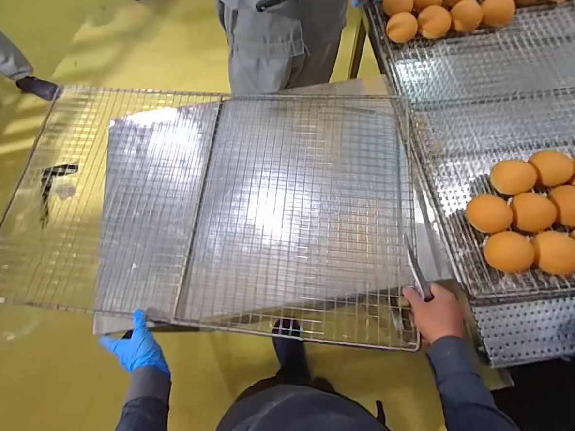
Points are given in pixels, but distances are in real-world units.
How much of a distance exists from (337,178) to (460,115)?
13.37 inches

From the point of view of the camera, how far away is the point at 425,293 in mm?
588

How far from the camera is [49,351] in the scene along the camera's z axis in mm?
1563

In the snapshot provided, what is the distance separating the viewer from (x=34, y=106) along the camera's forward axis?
1.889 meters

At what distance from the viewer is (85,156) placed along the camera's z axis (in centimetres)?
124.1

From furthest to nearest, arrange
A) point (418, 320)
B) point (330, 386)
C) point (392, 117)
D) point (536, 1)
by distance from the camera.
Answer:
1. point (330, 386)
2. point (536, 1)
3. point (392, 117)
4. point (418, 320)

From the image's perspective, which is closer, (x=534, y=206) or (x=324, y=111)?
(x=534, y=206)

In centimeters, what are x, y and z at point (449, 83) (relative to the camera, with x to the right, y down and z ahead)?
(39.6, -32.5, 81.6)

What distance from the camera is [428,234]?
0.690 m

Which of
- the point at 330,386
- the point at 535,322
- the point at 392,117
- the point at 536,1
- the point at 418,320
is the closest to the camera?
the point at 418,320

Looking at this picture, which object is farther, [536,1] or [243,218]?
[536,1]

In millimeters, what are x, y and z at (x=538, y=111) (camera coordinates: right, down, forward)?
(579, -244, 781)

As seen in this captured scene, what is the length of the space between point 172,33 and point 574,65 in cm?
188.9

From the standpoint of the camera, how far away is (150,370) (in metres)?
0.546

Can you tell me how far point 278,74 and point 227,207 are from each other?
472 mm

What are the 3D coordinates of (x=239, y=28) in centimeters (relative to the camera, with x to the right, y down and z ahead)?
(-12.8, -49.3, 84.3)

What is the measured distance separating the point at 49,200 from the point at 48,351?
28.45 inches

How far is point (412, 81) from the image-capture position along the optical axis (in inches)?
31.96

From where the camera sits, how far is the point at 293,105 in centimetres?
79.5

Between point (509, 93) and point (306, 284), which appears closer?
point (306, 284)

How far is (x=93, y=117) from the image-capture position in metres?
1.280

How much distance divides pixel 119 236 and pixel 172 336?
0.670 metres

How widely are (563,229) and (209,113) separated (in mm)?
798
